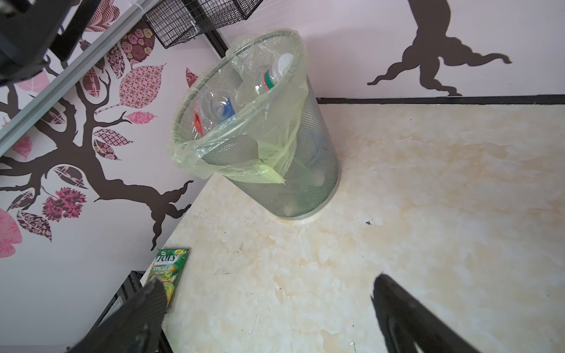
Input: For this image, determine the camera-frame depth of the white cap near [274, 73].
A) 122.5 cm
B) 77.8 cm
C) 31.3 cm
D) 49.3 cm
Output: C
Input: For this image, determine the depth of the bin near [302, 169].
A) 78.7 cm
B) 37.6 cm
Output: B
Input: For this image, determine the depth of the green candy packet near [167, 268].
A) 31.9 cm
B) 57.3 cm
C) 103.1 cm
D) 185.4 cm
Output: B
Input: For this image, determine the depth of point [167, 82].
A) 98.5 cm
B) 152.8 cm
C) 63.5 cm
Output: C
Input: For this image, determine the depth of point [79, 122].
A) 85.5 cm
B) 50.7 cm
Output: B
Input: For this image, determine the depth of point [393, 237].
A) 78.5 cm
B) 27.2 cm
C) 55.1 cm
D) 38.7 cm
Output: D
